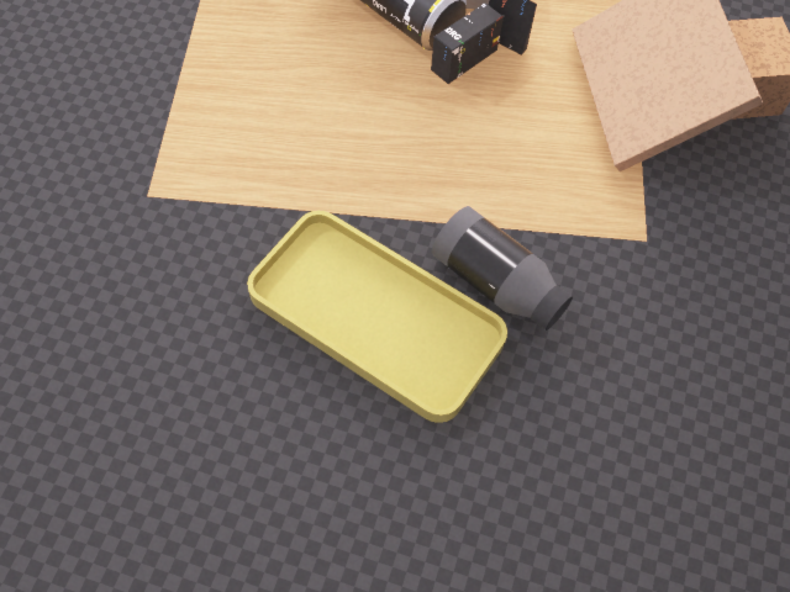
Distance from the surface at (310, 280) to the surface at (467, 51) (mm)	238 mm
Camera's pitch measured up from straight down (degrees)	29°
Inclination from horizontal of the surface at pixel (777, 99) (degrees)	90°
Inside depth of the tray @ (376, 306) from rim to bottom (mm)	11 mm
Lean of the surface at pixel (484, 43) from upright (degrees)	0°
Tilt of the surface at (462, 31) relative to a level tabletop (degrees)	0°
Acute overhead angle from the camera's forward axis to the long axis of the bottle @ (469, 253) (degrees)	51°
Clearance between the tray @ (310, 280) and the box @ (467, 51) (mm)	168 mm
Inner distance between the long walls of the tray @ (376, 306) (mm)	81 mm
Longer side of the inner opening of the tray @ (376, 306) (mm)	169 mm
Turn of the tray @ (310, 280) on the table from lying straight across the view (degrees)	35°
